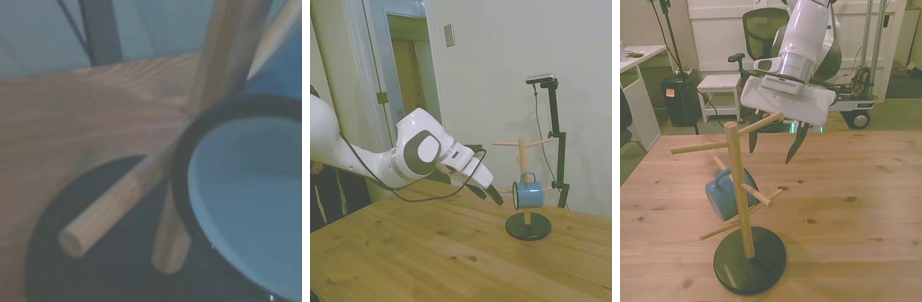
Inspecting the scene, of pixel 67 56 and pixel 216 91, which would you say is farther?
pixel 67 56

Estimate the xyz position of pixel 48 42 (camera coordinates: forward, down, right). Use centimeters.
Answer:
(84.9, -14.8, -13.9)

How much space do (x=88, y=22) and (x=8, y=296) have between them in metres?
0.28

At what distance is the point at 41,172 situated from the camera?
39.3 cm

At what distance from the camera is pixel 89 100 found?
0.44 m

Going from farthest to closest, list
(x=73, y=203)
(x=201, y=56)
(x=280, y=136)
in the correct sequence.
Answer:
(x=73, y=203) > (x=201, y=56) > (x=280, y=136)

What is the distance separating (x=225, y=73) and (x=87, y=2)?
1.118ft

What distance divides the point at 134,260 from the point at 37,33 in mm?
556

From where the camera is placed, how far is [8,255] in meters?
0.35

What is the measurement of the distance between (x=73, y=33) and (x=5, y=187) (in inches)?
19.94

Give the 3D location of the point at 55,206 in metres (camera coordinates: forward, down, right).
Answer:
(0.368, 0.034, -0.057)

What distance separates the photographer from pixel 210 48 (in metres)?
0.21

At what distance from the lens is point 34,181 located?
0.39 m

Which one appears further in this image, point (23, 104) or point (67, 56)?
point (67, 56)

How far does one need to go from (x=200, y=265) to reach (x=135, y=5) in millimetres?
547

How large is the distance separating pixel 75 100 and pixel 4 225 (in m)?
0.11

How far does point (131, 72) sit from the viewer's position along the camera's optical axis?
1.512 ft

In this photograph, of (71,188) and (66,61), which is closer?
(71,188)

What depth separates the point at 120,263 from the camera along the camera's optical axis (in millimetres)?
341

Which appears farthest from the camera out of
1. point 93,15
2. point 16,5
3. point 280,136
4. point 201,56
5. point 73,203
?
point 16,5

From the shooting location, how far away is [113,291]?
32.9 cm

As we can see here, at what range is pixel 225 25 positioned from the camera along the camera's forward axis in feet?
0.66

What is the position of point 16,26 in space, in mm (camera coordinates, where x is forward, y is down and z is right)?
(815, -162, -175)
